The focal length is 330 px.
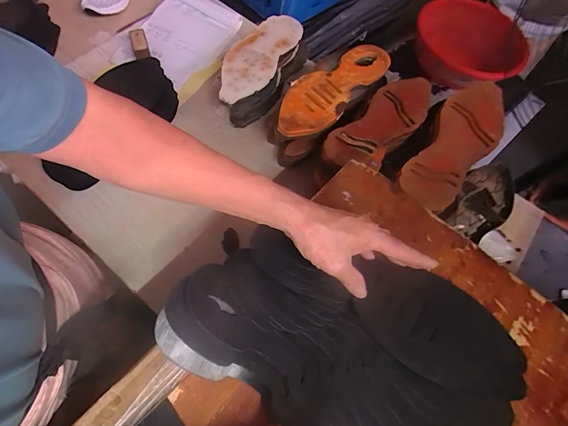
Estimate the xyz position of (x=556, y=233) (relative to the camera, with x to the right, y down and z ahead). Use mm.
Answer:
(1298, 100, 1734)

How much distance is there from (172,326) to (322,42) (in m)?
1.167

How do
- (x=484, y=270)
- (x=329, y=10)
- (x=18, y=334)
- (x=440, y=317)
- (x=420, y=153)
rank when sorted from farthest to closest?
(x=329, y=10) > (x=420, y=153) > (x=484, y=270) > (x=440, y=317) > (x=18, y=334)

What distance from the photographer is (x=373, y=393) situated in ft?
1.125

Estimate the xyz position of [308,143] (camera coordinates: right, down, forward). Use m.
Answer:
(0.043, -0.130, 0.622)

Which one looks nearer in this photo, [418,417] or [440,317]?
[418,417]

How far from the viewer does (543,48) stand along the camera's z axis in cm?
142.3

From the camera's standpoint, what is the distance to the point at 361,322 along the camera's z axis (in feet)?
1.215

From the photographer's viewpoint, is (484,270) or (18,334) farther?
(484,270)

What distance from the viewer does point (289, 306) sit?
367 millimetres

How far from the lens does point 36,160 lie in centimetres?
56.7

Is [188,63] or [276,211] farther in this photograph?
[188,63]

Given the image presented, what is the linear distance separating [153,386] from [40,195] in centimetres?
45.5

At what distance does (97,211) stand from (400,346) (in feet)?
1.778

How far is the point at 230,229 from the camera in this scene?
61.9 centimetres

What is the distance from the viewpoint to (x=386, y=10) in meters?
1.364

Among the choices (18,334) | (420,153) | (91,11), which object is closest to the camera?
(18,334)

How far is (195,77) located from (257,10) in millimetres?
350

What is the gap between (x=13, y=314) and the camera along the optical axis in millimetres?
254

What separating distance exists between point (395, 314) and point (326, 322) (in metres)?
0.078

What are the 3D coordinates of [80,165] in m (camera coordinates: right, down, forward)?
(-0.211, -0.049, 0.319)

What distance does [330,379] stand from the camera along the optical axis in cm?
34.3

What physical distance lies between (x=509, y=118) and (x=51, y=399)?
63.62 inches
